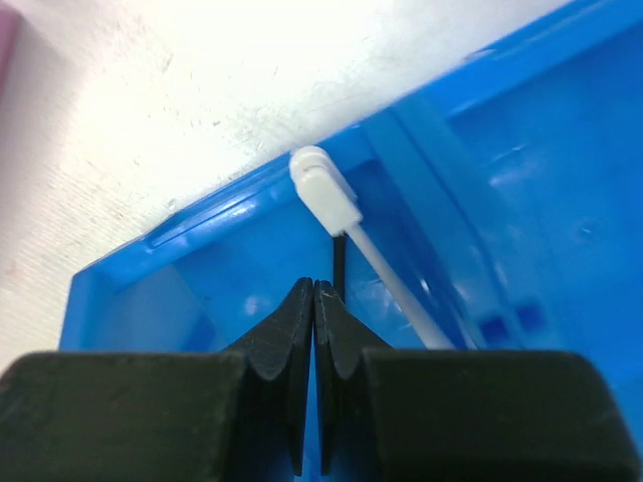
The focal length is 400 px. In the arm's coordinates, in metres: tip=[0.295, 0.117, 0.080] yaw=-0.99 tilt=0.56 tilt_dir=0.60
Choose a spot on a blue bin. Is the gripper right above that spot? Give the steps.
Blue bin: pixel (534, 235)
Spot straight below the gripper: (315, 233)
Gap right in the picture ≈ 0.121 m
Gap up in the picture ≈ 0.001 m
Picture right, in the arm's axes = (cos(yaw), sin(yaw)) = (cos(-0.99), sin(-0.99)) = (0.549, -0.836)
Picture up, in the arm's axes = (-sin(yaw), cos(yaw)) = (0.836, 0.549)
Move = gap right × picture right + gap up × picture up = 0.121 × (0.549, -0.836) + 0.001 × (0.836, 0.549) = (0.067, -0.101) m
Target = tip + move = (0.295, 0.117) + (0.067, -0.101) = (0.362, 0.016) m
Distance to move = √(0.067² + (-0.101)²) = 0.121 m
Lined up (within 0.02 m)? 0.121 ≥ 0.02, so no
